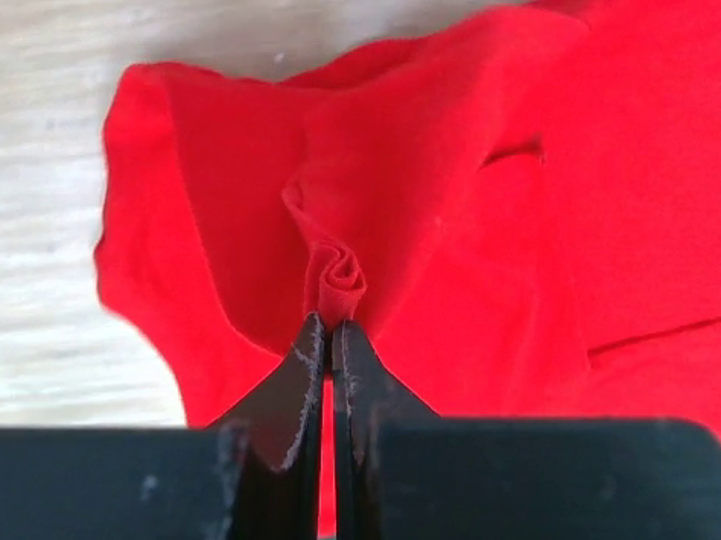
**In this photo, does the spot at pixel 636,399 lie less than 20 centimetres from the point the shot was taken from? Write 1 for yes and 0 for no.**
0

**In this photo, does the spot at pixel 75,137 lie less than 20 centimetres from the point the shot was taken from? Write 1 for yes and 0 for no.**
0

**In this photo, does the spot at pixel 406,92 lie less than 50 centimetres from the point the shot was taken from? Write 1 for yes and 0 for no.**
1

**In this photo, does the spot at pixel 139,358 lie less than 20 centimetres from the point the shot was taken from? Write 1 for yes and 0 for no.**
0

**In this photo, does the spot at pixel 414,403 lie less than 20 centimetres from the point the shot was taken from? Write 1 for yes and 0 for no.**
1

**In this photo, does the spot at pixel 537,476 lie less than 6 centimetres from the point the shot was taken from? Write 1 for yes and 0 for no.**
1

